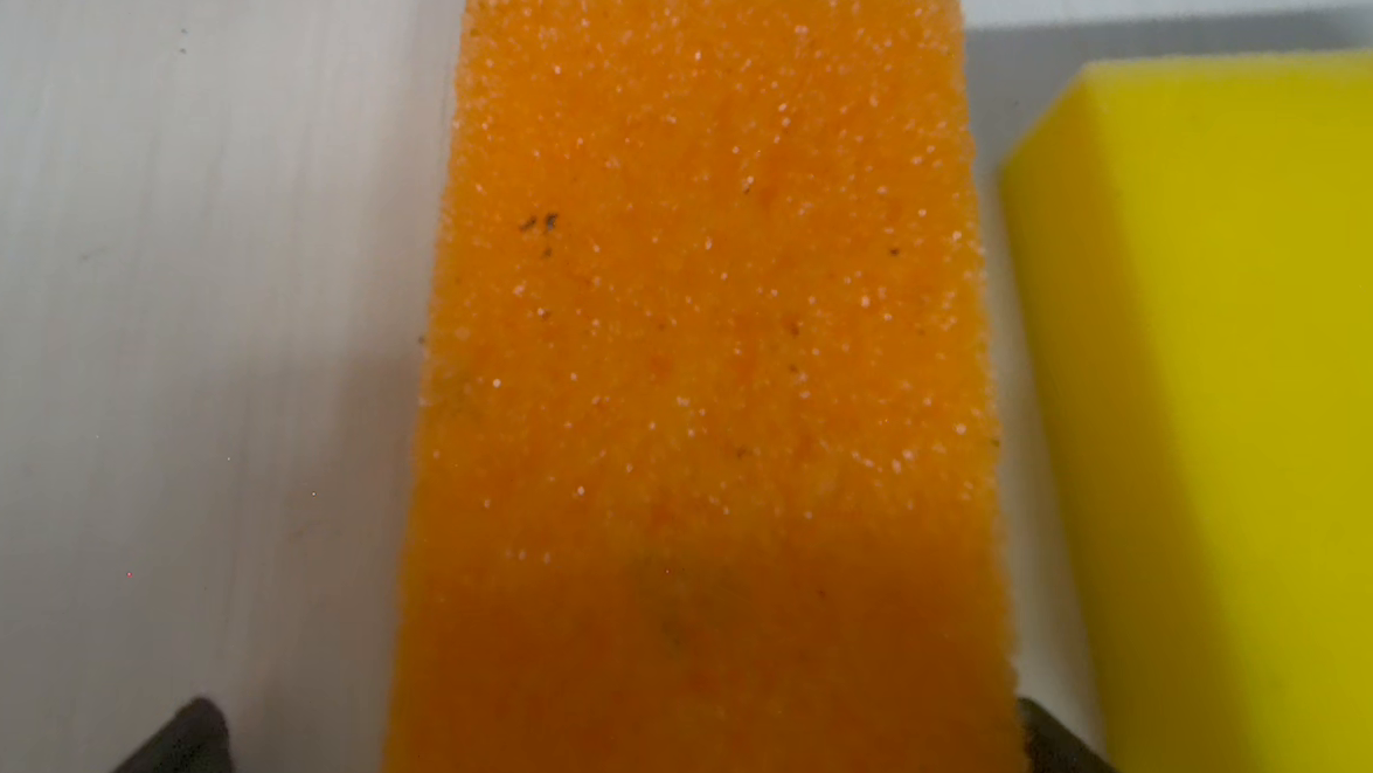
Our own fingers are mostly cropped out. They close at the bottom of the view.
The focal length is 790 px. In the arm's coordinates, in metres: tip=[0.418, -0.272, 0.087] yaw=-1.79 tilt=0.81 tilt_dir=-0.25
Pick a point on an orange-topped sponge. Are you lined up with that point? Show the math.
Orange-topped sponge: at (707, 402)
Where the gripper would land if lowered straight down: (604, 755)
Error right in the image ≈ 0.011 m
Error up in the image ≈ 0.036 m
Image right, in the arm's axes = (cos(yaw), sin(yaw)) = (cos(-1.79), sin(-1.79)) = (-0.217, -0.976)
Image up, in the arm's axes = (-sin(yaw), cos(yaw)) = (0.976, -0.217)
Move = error right * image right + error up * image up = 0.011 * (-0.217, -0.976) + 0.036 * (0.976, -0.217) = (0.033, -0.019) m
Target = tip + move = (0.418, -0.272) + (0.033, -0.019) = (0.451, -0.291) m
Length of the move = sqrt(0.033^2 + (-0.019)^2) = 0.038 m
Lined up (within 0.02 m)? 0.038 >= 0.02, so no
